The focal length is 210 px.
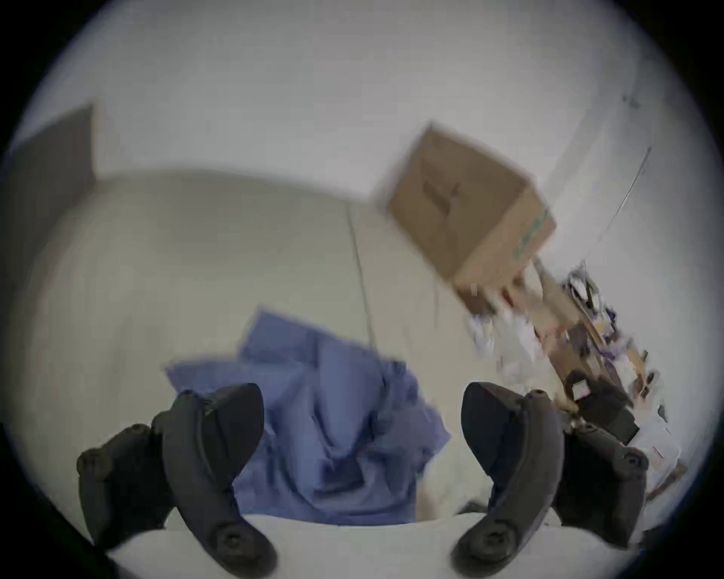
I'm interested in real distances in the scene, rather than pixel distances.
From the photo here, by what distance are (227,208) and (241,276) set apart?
29.6 cm

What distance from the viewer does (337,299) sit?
1.637 ft

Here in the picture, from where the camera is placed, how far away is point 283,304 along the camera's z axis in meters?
0.422

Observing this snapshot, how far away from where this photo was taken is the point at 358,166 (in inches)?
35.97

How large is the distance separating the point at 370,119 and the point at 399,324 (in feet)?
2.824

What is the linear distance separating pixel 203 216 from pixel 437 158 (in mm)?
948

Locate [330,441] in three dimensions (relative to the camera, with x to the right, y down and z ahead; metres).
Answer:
(-0.047, 0.223, 0.263)

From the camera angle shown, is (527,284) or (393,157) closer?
(393,157)

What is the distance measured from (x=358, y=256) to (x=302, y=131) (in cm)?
59.4

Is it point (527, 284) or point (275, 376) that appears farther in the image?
point (527, 284)

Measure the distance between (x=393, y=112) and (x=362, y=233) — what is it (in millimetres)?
599

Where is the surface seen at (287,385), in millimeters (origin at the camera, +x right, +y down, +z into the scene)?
(-115, 145, 295)

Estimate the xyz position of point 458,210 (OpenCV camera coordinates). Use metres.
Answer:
(0.374, -0.313, 0.746)

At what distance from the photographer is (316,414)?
28.3 centimetres

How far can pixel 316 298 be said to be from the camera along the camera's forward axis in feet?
1.551

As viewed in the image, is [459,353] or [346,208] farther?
[346,208]

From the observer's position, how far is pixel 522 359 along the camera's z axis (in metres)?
0.613

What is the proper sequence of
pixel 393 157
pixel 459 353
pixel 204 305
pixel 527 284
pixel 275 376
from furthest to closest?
pixel 527 284 > pixel 393 157 > pixel 459 353 > pixel 204 305 > pixel 275 376

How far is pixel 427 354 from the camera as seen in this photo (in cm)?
50.8

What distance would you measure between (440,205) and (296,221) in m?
0.583

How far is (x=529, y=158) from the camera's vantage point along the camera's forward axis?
108.6 cm

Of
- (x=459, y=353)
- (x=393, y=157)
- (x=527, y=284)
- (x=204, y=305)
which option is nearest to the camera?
(x=204, y=305)

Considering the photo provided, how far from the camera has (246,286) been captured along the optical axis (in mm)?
404
